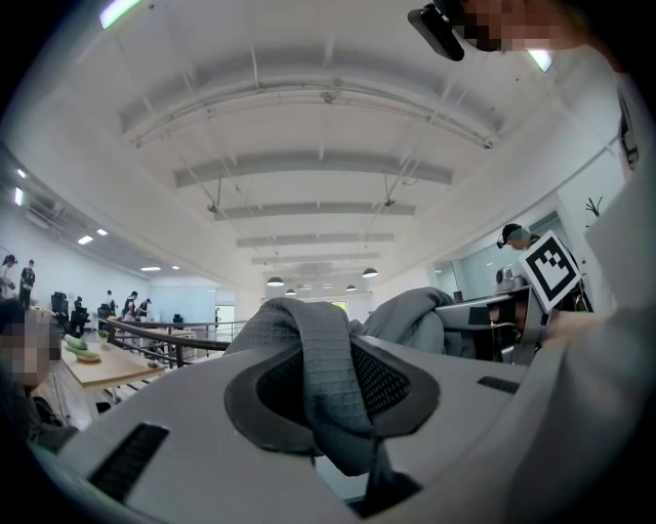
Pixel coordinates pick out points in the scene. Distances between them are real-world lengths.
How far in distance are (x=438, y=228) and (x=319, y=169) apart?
10.546 feet

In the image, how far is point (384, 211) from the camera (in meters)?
3.897

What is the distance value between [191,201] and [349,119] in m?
3.439

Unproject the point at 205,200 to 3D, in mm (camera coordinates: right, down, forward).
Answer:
(-2662, -1328, 2709)

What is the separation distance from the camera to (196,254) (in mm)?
2892

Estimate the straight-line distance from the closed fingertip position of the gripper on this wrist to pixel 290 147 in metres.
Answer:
2.803

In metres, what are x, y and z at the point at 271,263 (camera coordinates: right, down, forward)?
(-2.086, 0.089, 5.441)

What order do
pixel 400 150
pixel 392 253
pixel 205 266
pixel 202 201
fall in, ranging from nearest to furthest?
pixel 400 150
pixel 202 201
pixel 205 266
pixel 392 253

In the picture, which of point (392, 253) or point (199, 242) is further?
point (392, 253)

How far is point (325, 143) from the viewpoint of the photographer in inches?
82.36

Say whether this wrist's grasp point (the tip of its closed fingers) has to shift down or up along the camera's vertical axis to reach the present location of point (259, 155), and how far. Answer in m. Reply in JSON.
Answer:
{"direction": "up", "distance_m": 1.806}

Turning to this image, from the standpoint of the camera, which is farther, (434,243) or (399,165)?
(434,243)

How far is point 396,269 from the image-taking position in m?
5.426

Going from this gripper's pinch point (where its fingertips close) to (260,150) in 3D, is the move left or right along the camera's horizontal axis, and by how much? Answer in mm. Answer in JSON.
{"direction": "left", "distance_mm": 1095}

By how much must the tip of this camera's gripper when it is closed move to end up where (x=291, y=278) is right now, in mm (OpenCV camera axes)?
(-1434, 640, 5773)

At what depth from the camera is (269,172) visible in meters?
2.297

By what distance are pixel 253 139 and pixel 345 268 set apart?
5.092 m

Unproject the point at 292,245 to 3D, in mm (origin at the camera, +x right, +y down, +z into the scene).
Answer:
(-1181, -531, 5019)

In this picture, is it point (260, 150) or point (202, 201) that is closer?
point (260, 150)

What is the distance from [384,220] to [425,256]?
1581mm

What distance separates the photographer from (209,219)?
3.316 m

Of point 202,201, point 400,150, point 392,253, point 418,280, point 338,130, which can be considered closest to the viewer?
point 338,130

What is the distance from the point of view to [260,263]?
18.174 feet

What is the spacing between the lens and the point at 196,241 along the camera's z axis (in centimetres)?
289.0

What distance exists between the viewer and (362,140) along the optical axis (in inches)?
81.09

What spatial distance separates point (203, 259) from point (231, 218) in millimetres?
1221

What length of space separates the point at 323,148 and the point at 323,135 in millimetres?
257
